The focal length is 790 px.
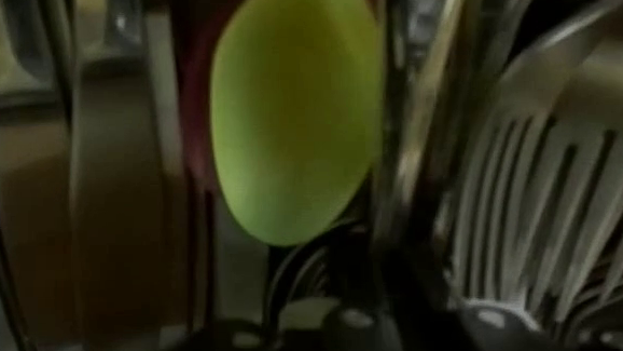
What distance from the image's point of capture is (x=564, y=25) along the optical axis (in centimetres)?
14.7

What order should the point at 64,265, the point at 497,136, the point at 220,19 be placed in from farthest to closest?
the point at 64,265, the point at 497,136, the point at 220,19

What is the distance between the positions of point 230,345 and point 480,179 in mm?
71

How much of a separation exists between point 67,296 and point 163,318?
0.081ft

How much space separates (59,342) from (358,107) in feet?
0.363

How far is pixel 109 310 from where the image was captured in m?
0.192

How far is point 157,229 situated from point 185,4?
54 millimetres

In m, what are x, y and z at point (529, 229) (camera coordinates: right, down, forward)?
(0.046, 0.012, 0.173)

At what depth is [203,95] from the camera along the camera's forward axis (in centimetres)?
14.6

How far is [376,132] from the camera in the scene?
5.85 inches

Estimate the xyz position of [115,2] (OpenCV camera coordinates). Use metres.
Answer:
(-0.034, -0.030, 0.137)

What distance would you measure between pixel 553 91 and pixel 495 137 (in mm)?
14

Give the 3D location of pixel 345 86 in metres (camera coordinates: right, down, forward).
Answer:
(0.006, -0.015, 0.141)

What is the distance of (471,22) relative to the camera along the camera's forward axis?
14.3cm

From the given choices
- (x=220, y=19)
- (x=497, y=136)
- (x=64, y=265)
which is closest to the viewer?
(x=220, y=19)

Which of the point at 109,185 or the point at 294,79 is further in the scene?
the point at 109,185

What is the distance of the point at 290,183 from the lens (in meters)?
0.149

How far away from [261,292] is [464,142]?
56 mm

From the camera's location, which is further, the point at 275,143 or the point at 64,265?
the point at 64,265

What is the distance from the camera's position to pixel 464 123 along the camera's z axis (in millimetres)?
156

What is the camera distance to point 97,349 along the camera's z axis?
0.667 feet

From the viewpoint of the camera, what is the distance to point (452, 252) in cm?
17.2

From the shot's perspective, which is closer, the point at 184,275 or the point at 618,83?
the point at 618,83
